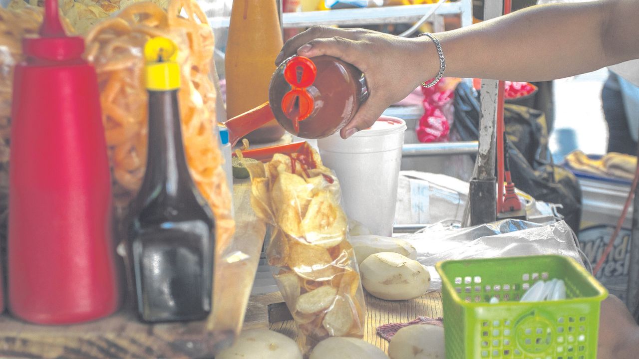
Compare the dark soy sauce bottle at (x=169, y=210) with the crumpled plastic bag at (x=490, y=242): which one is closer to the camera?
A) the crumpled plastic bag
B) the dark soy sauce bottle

B

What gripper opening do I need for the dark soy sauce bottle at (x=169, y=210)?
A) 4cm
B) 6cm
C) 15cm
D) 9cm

B

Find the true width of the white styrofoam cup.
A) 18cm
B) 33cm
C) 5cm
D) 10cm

D

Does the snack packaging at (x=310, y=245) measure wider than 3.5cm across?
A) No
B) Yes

B

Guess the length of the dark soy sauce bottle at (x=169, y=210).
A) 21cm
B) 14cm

A

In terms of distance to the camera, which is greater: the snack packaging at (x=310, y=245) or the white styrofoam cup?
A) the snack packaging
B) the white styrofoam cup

B

